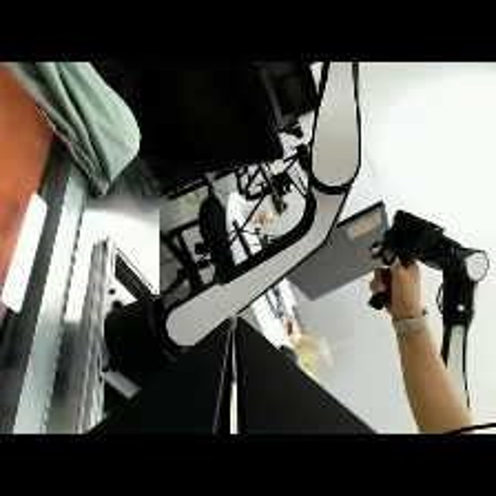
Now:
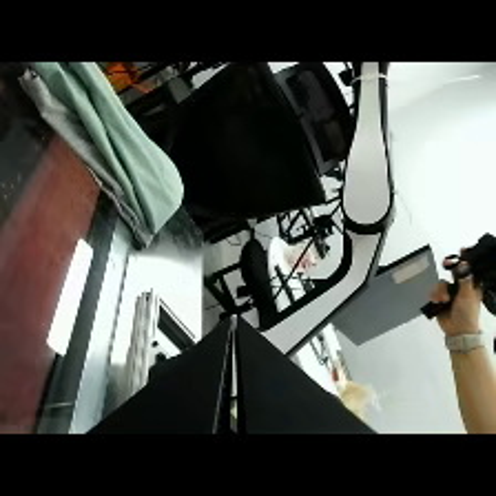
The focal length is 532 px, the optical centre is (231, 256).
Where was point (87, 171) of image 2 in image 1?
[40, 114]
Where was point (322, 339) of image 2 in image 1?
[277, 294]
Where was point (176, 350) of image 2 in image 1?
[132, 298]
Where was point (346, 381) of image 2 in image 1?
[300, 335]
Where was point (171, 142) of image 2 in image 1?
[129, 89]
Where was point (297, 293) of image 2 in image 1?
[255, 248]
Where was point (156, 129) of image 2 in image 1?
[113, 75]
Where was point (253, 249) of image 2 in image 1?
[211, 205]
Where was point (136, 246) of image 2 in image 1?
[91, 194]
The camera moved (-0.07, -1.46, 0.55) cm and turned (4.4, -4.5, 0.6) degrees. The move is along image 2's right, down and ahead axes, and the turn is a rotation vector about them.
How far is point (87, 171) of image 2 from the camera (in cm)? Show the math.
In image 1: (40, 114)
Lens distortion: small
With the camera's turn undone = (40, 114) rotated by (-4.4, 4.5, -0.6) degrees = (88, 162)
Shift in y = 162 - 171 = -9 px, too small to triangulate
Depth by eye ~ 81.5 cm
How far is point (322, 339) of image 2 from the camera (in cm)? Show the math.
In image 1: (277, 294)
Lens distortion: small
With the camera's turn undone = (277, 294) rotated by (-4.4, 4.5, -0.6) degrees = (321, 335)
Shift in y = 335 - 339 = -4 px, too small to triangulate
Depth by eye ~ 198.6 cm
